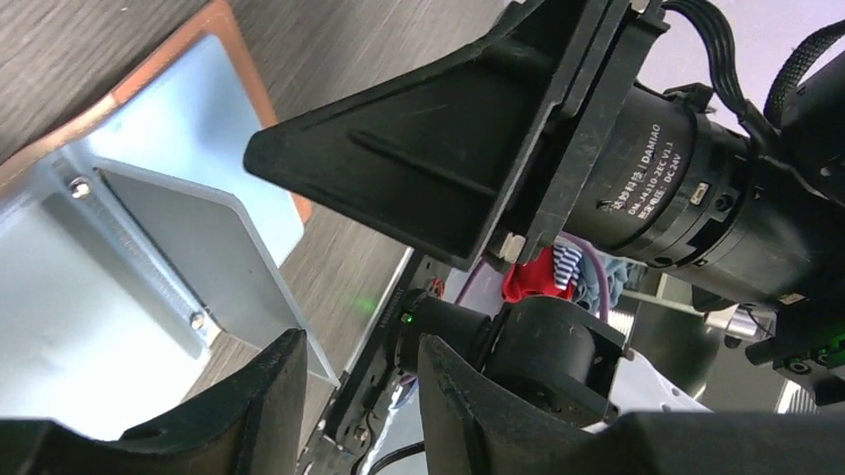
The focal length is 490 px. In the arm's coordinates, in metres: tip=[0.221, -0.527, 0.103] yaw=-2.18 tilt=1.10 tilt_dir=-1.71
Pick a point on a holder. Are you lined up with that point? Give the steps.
Holder: pixel (0, 307)
Where the gripper would land if lowered vertically: (243, 297)
Gap right in the picture ~ -0.059 m
Gap up in the picture ~ 0.016 m (as if seen from straight overhead; perspective puts the point's pixel below the landing spot)
Picture right, in the arm's axes = (cos(yaw), sin(yaw)) = (cos(-2.18), sin(-2.18)) = (-0.572, -0.820)
Picture up, in the arm's axes = (-sin(yaw), cos(yaw)) = (0.820, -0.572)
Move = gap right * picture right + gap up * picture up = -0.059 * (-0.572, -0.820) + 0.016 * (0.820, -0.572) = (0.047, 0.039) m
Goal = tip + move = (0.221, -0.527) + (0.047, 0.039) = (0.268, -0.488) m
Distance to move = sqrt(0.047**2 + 0.039**2) = 0.061 m
Lined up (within 0.02 m)? 0.061 >= 0.02, so no
